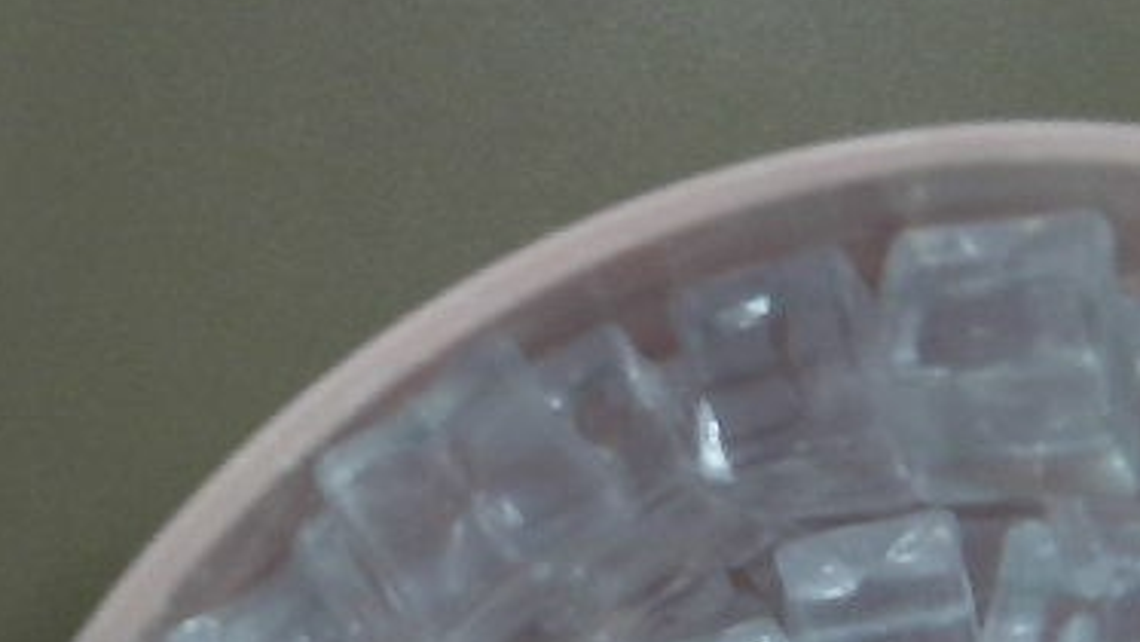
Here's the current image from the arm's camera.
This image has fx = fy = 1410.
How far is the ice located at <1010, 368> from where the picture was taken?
~135 mm.
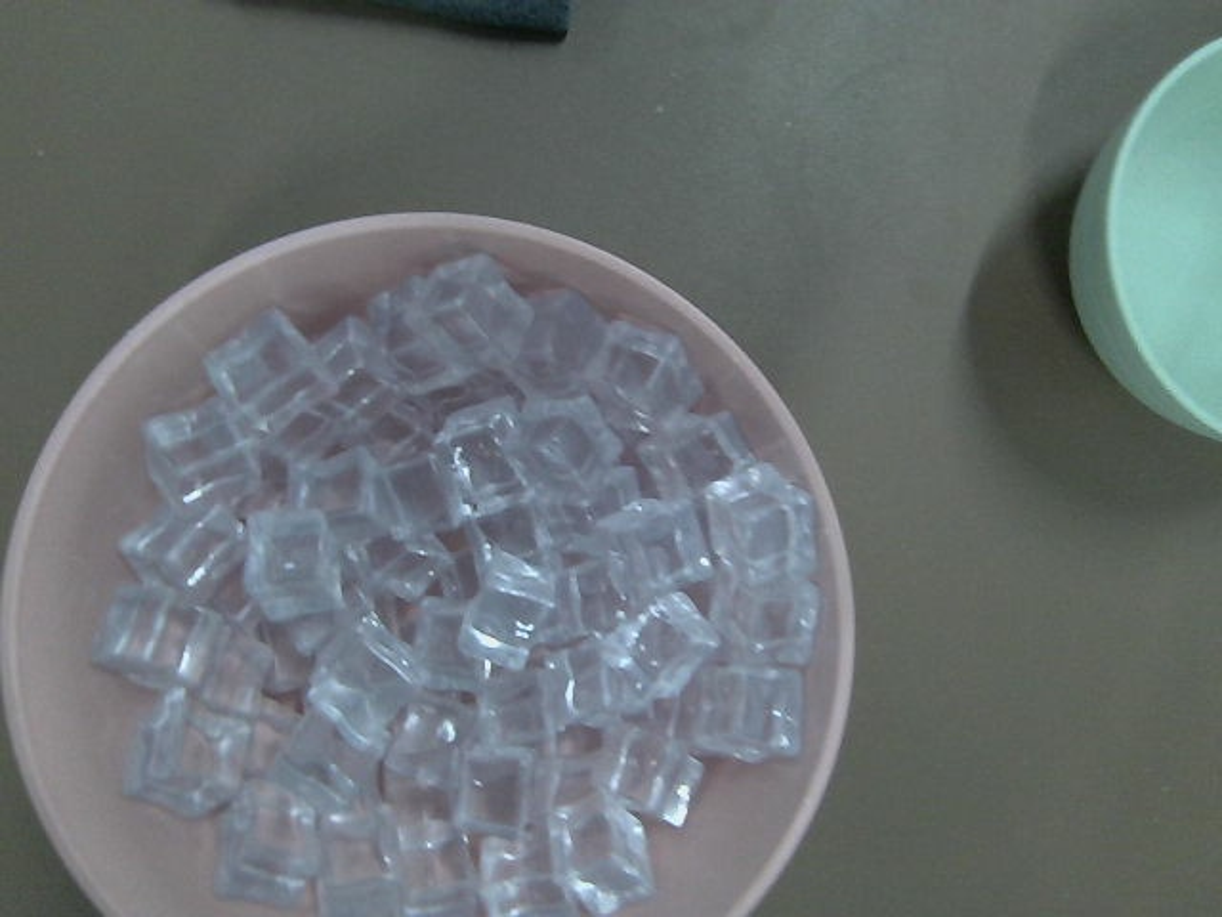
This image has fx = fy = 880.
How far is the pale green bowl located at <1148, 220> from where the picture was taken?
~318 mm.
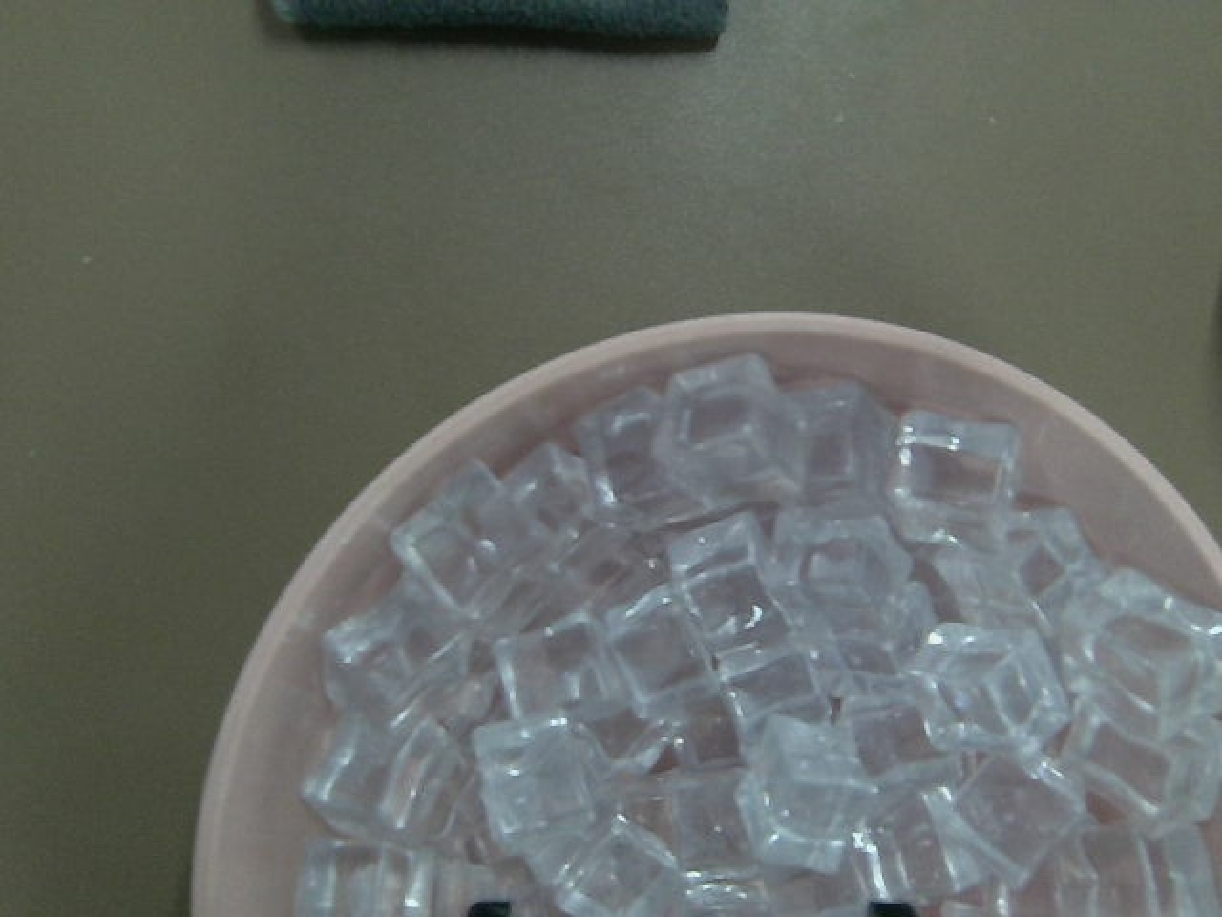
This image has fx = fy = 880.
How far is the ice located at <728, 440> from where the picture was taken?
~167 mm.
